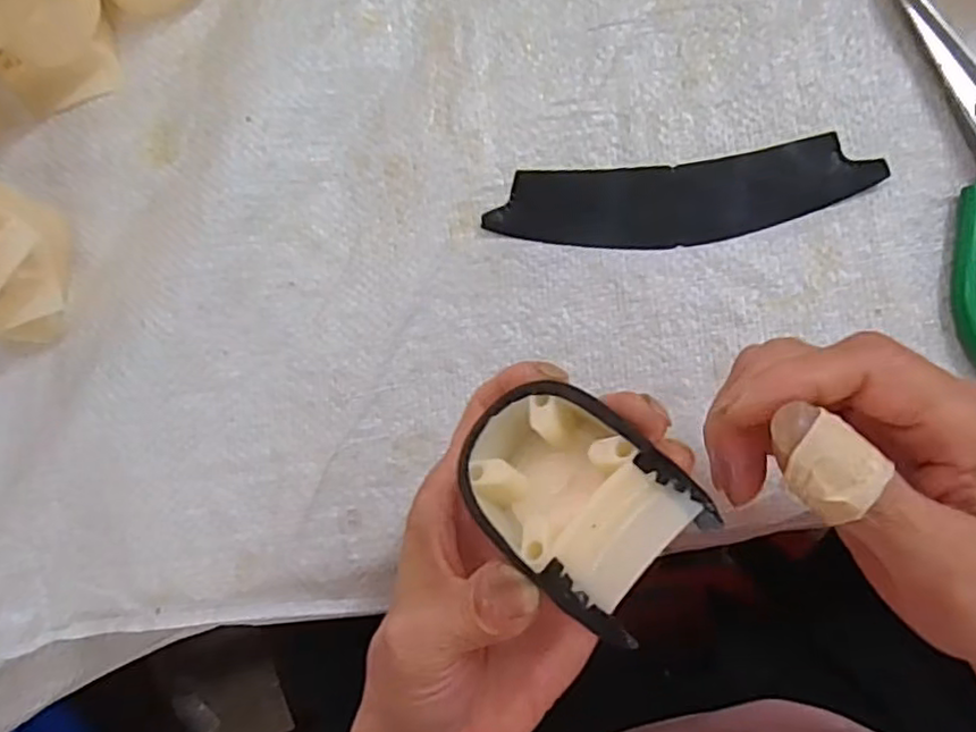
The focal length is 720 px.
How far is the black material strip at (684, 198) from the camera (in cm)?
29.3
